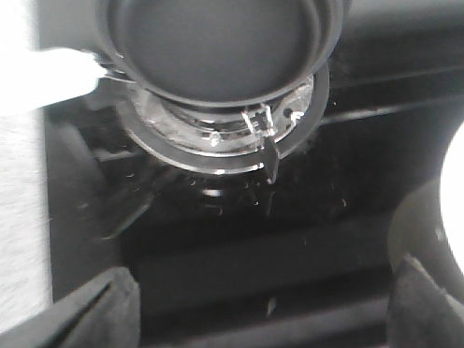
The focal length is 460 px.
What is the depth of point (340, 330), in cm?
32.2
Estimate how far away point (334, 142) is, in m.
0.382
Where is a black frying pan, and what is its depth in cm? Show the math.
Pixel: (214, 52)
Edges: (107, 52), (330, 52)
Size in pixels = 330 - 107 = 223 px
Actual size ≈ 14.5 cm
Depth = focal length · actual size / size in pixels = 460 · 14.5 / 223 = 29.9 cm
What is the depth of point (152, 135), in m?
0.361
